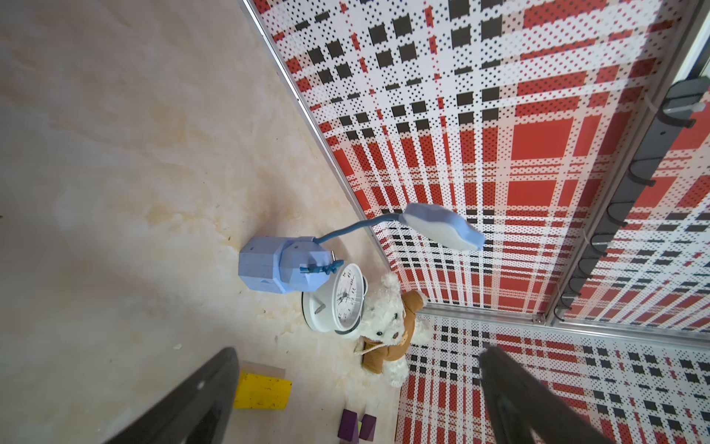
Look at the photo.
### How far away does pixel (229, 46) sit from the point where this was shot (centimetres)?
That's 27.4 centimetres.

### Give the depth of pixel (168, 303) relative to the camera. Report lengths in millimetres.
Its depth is about 214 millimetres.

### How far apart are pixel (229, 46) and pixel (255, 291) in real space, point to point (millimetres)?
260 millimetres or so.

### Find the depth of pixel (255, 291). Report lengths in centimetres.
Maybe 29.8 centimetres.

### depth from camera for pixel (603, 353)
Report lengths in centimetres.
Pixel (603, 353) sits about 73.0 centimetres away.

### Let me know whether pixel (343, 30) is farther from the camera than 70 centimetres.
No.

